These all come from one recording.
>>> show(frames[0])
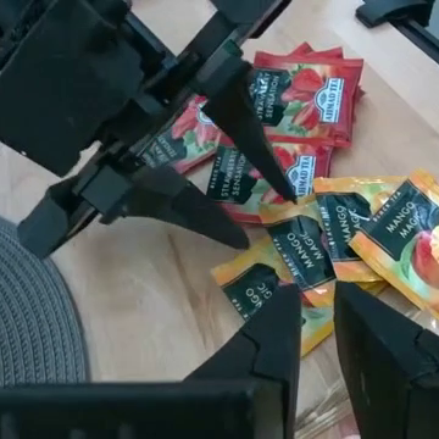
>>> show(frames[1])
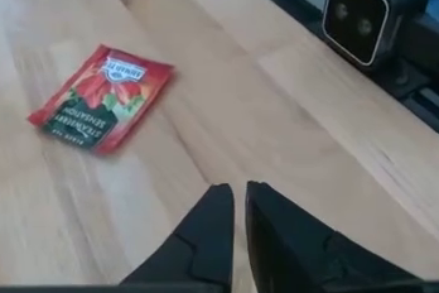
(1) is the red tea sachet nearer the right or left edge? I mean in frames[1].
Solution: Left
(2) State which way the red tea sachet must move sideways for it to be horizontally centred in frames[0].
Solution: Left
